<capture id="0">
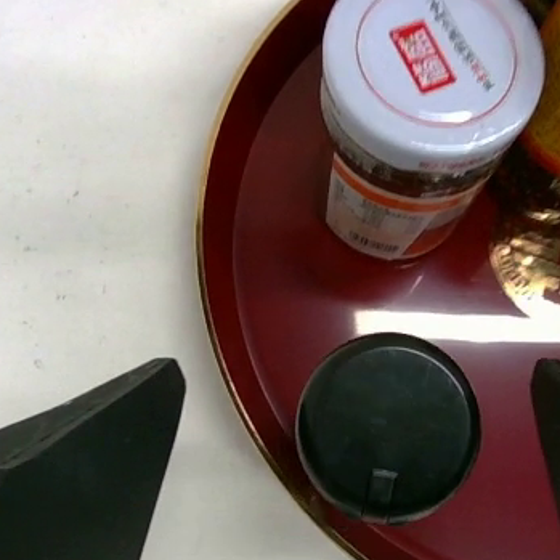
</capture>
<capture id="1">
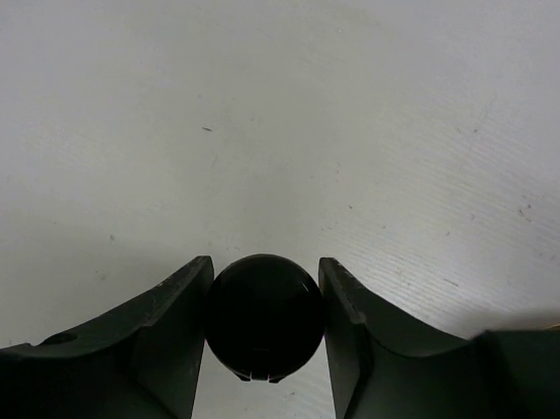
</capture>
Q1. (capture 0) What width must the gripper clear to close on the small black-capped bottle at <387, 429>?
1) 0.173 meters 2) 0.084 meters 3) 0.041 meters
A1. 3

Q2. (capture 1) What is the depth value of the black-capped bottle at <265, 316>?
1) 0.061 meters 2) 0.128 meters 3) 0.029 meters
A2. 2

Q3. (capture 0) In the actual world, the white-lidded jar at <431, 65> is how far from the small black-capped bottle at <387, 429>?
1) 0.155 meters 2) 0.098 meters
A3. 2

